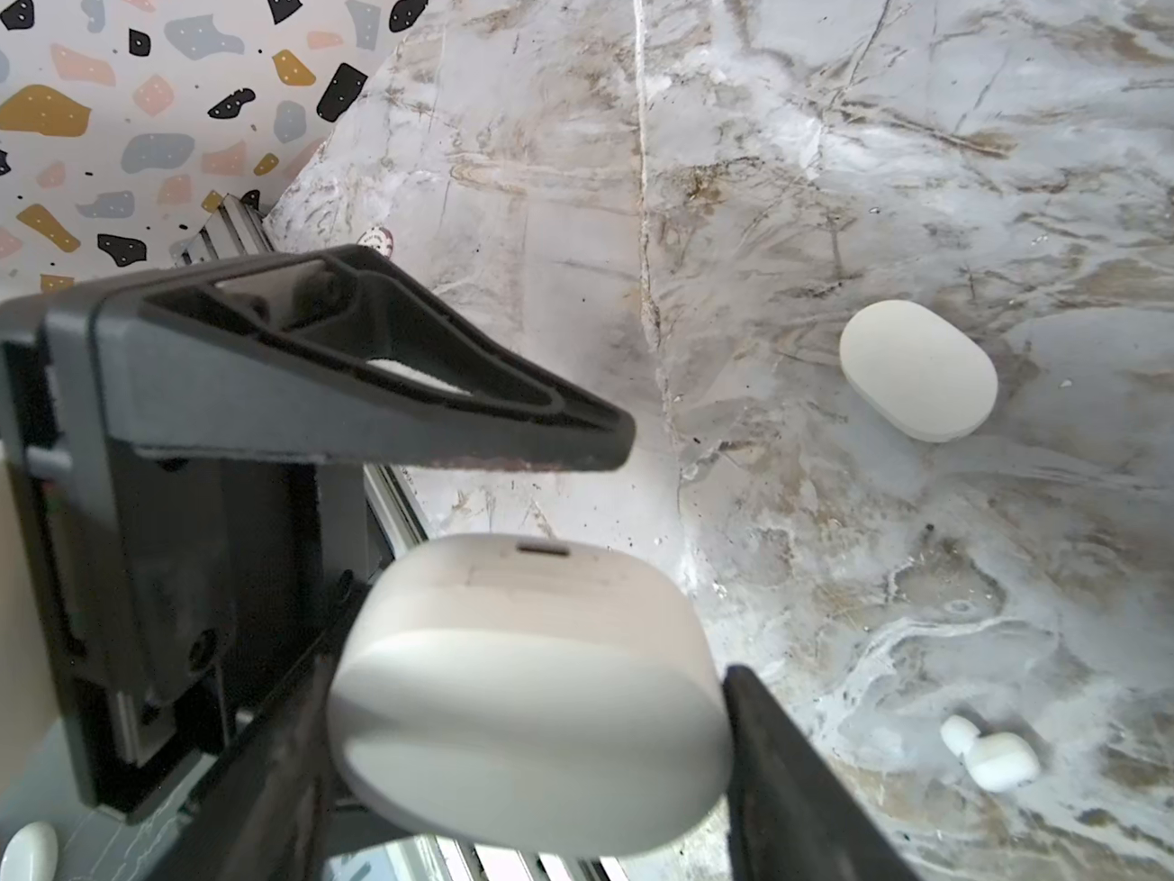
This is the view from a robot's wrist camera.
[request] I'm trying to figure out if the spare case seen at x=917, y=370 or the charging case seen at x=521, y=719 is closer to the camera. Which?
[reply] It looks like the charging case is nearer.
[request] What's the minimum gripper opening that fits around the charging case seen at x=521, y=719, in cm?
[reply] roughly 6 cm
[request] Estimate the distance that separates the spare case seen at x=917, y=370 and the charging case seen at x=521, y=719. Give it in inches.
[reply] Around 9 in, point to point.
